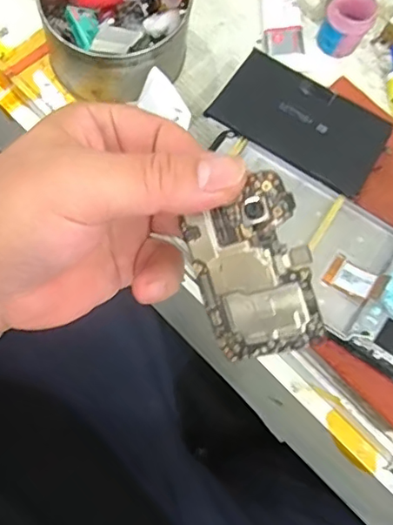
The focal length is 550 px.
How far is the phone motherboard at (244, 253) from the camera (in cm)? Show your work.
Edges: (249, 172), (302, 347)
True size ≈ 6.9 cm
Apparent size = √((302 − 249)² + (347 − 172)²) = 183 px
Distance = focal length × true size / apparent size = 550 × 6.9 / 183 = 20.7 cm
